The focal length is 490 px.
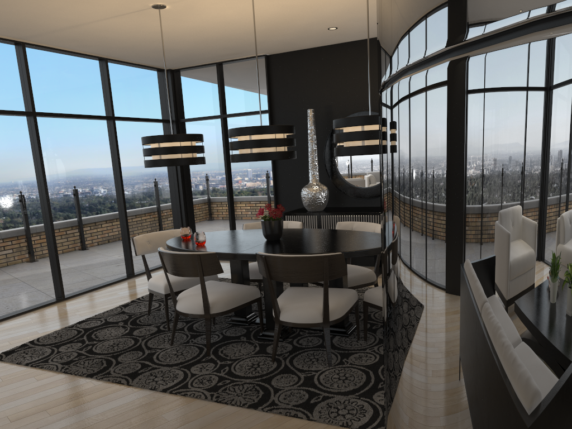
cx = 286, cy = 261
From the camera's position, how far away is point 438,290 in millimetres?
308

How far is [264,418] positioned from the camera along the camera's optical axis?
2.78 m

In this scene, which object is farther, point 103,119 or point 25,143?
point 103,119

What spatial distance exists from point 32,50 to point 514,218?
6.04 m

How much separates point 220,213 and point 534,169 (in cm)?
705

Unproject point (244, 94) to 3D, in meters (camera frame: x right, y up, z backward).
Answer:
(-0.56, 2.24, -6.60)

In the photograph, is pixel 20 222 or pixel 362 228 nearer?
pixel 362 228

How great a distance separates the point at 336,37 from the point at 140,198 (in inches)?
127

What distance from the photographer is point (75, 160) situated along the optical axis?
568 cm

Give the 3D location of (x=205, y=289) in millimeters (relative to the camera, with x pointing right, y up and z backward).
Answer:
(-592, -200, -3616)

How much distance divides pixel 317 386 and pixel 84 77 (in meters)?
4.70

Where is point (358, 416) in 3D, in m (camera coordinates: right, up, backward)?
(0.40, -0.85, -2.71)

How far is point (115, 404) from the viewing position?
3.05m

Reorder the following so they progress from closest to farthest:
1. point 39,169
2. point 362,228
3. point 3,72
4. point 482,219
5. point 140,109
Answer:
1. point 482,219
2. point 362,228
3. point 3,72
4. point 39,169
5. point 140,109

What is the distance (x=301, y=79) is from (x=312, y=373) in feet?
13.9

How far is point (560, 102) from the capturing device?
0.22 meters

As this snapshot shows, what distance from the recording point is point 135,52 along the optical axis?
19.0 feet

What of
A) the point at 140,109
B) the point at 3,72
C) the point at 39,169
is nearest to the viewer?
the point at 3,72

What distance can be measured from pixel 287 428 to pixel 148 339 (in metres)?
1.87

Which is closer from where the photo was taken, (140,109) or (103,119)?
(103,119)

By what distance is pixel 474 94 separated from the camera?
0.26 meters

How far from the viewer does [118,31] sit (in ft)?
15.8

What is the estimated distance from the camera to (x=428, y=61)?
30 centimetres
